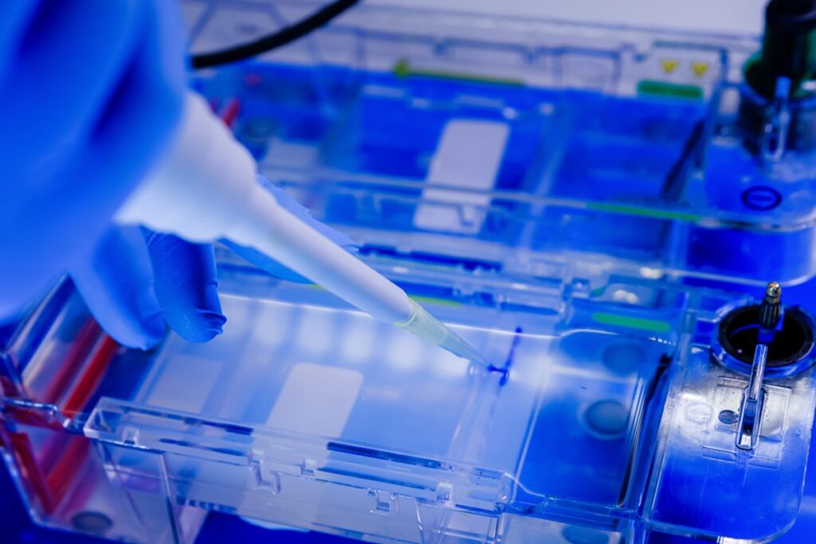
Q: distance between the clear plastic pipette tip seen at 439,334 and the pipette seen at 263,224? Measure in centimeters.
Roughly 13.9 centimeters.

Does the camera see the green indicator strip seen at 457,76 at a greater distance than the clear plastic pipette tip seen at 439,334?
Yes.

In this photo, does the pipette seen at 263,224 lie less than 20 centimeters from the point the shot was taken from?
No.

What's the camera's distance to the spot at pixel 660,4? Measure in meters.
Roughly 0.812 meters.

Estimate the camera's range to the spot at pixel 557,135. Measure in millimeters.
Roughly 726 millimeters.

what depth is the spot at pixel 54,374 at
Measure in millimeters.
Roughly 619 millimeters.

